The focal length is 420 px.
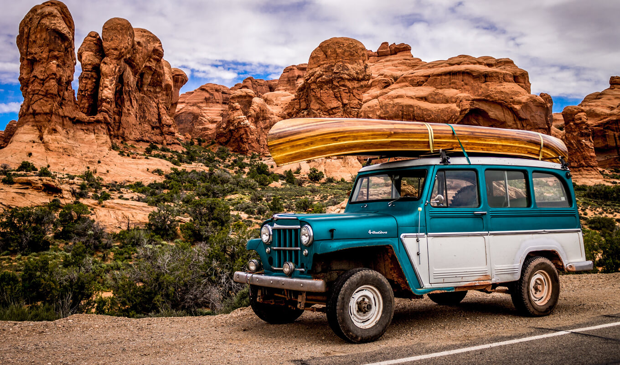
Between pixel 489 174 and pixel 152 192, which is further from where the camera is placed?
pixel 152 192

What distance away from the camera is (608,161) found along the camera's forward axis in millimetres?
70375

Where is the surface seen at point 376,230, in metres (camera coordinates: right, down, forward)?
(0.83, 0.59, 5.25)

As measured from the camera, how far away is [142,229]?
22172 millimetres

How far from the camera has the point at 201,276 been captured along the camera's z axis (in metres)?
10.7

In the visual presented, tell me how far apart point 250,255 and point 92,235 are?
40.7 ft

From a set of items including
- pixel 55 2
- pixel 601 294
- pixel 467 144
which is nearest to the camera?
pixel 467 144

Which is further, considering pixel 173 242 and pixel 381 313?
pixel 173 242

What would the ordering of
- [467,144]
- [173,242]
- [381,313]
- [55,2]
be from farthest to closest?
1. [55,2]
2. [173,242]
3. [467,144]
4. [381,313]

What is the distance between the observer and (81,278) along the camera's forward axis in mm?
9820

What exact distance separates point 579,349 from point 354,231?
270 cm

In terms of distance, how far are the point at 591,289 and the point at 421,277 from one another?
6.16 meters

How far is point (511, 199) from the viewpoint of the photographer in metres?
6.62

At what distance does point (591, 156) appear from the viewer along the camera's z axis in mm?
57875

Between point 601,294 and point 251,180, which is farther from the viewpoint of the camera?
point 251,180

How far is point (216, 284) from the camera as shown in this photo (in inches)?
416

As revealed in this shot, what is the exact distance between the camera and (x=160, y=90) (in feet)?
187

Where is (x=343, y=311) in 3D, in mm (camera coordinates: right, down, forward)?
(390, 1505, 4902)

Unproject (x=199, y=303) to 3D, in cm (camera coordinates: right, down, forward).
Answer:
(-254, 277, 969)

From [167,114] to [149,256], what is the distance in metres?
47.6

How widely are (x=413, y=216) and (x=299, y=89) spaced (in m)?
59.8

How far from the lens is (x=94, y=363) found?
450 cm

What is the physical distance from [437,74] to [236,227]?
49289mm
